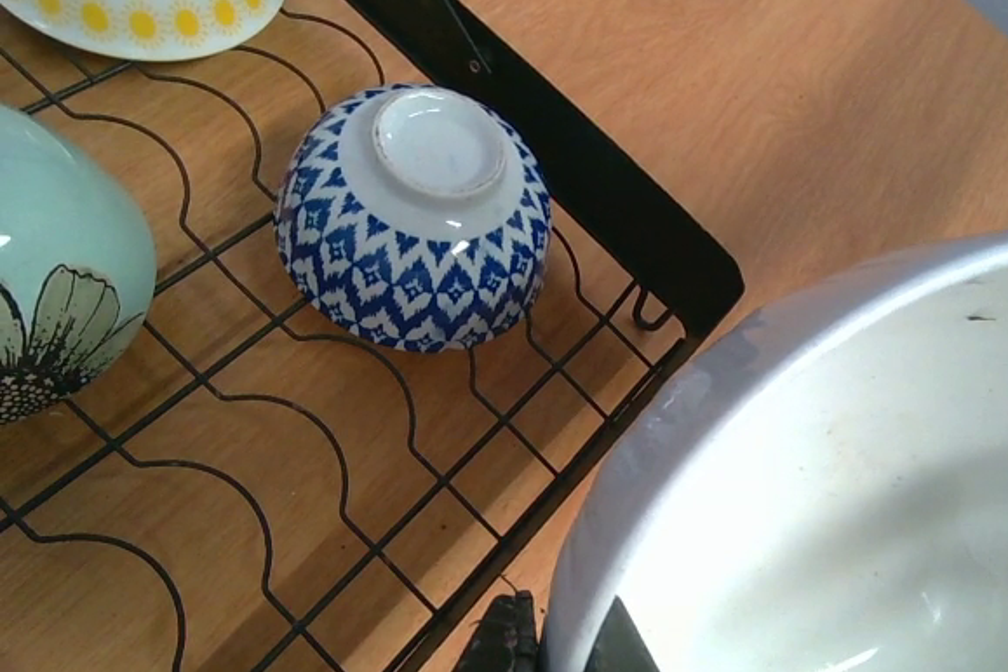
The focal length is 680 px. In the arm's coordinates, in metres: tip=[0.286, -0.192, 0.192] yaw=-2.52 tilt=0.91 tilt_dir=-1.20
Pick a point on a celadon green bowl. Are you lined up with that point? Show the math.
Celadon green bowl: pixel (75, 235)
Where the gripper would land, going straight down: (419, 666)
Offset right in the image ≈ -0.124 m
Offset up in the image ≈ 0.122 m
Image right, in the arm's axes = (cos(yaw), sin(yaw)) = (cos(-2.52), sin(-2.52)) = (-0.813, -0.582)
Image up, in the arm's axes = (-sin(yaw), cos(yaw)) = (0.582, -0.813)
Move = offset right × image right + offset up × image up = -0.124 × (-0.813, -0.582) + 0.122 × (0.582, -0.813) = (0.172, -0.027) m
Target = tip + move = (0.286, -0.192) + (0.172, -0.027) = (0.458, -0.219) m
Distance to move = √(0.172² + (-0.027)²) = 0.174 m
Lined up (within 0.02 m)? 0.174 ≥ 0.02, so no
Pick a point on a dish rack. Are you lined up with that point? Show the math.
Dish rack: pixel (176, 483)
Where the gripper would land, going straight down: (419, 666)
Offset right in the image ≈ -0.091 m
Offset up in the image ≈ 0.062 m
Image right, in the arm's axes = (cos(yaw), sin(yaw)) = (cos(-2.52), sin(-2.52)) = (-0.813, -0.582)
Image up, in the arm's axes = (-sin(yaw), cos(yaw)) = (0.582, -0.813)
Move = offset right × image right + offset up × image up = -0.091 × (-0.813, -0.582) + 0.062 × (0.582, -0.813) = (0.110, 0.003) m
Target = tip + move = (0.286, -0.192) + (0.110, 0.003) = (0.396, -0.189) m
Distance to move = √(0.110² + 0.003²) = 0.110 m
Lined up (within 0.02 m)? 0.110 ≥ 0.02, so no
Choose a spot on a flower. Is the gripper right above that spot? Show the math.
Flower: pixel (75, 340)
Where the gripper would land, going straight down: (419, 666)
Offset right in the image ≈ -0.122 m
Offset up in the image ≈ 0.095 m
Image right, in the arm's axes = (cos(yaw), sin(yaw)) = (cos(-2.52), sin(-2.52)) = (-0.813, -0.582)
Image up, in the arm's axes = (-sin(yaw), cos(yaw)) = (0.582, -0.813)
Move = offset right × image right + offset up × image up = -0.122 × (-0.813, -0.582) + 0.095 × (0.582, -0.813) = (0.154, -0.006) m
Target = tip + move = (0.286, -0.192) + (0.154, -0.006) = (0.440, -0.198) m
Distance to move = √(0.154² + (-0.006)²) = 0.154 m
Lined up (within 0.02 m)? 0.154 ≥ 0.02, so no
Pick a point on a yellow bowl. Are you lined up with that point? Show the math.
Yellow bowl: pixel (117, 18)
Where the gripper would land, going straight down: (419, 666)
Offset right in the image ≈ -0.143 m
Offset up in the image ≈ 0.234 m
Image right, in the arm's axes = (cos(yaw), sin(yaw)) = (cos(-2.52), sin(-2.52)) = (-0.813, -0.582)
Image up, in the arm's axes = (-sin(yaw), cos(yaw)) = (0.582, -0.813)
Move = offset right × image right + offset up × image up = -0.143 × (-0.813, -0.582) + 0.234 × (0.582, -0.813) = (0.252, -0.107) m
Target = tip + move = (0.286, -0.192) + (0.252, -0.107) = (0.538, -0.299) m
Distance to move = √(0.252² + (-0.107)²) = 0.274 m
Lined up (within 0.02 m)? 0.274 ≥ 0.02, so no
